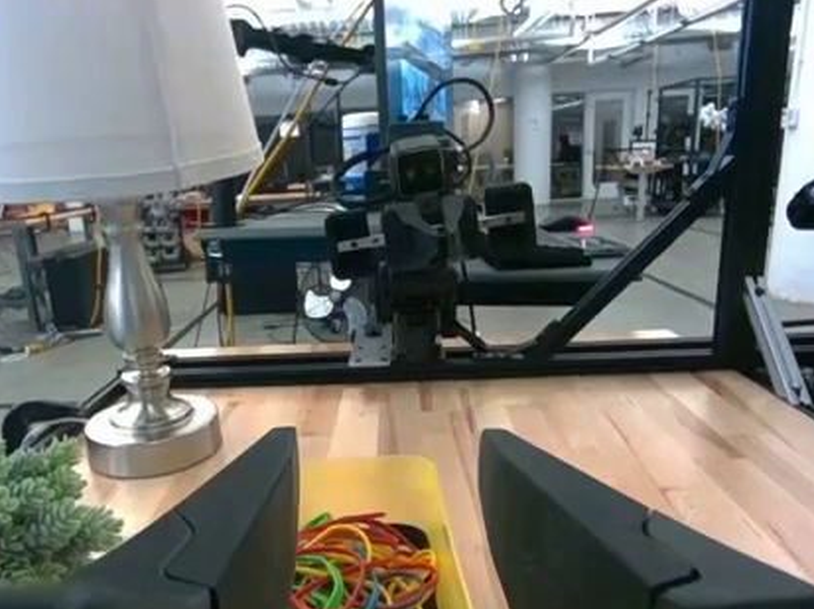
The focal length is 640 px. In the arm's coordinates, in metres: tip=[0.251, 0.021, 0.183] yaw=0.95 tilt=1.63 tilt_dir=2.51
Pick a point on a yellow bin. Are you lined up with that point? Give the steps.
Yellow bin: at (359, 485)
Where the gripper would land if lowered straight down: below the image
Gap right in the image ≈ -0.003 m
Gap up in the image ≈ 0.264 m
Image right, in the arm's axes = (cos(yaw), sin(yaw)) = (cos(0.95), sin(0.95)) = (0.582, 0.813)
Image up, in the arm's axes = (-sin(yaw), cos(yaw)) = (-0.813, 0.582)
Move = gap right · image right + gap up · image up = -0.003 · (0.582, 0.813) + 0.264 · (-0.813, 0.582) = (-0.216, 0.151) m
New position = tip + move = (0.251, 0.021) + (-0.216, 0.151) = (0.035, 0.172) m
Distance to move = √((-0.216)² + 0.151²) = 0.264 m
Lined up (within 0.02 m)? 0.264 ≥ 0.02, so no
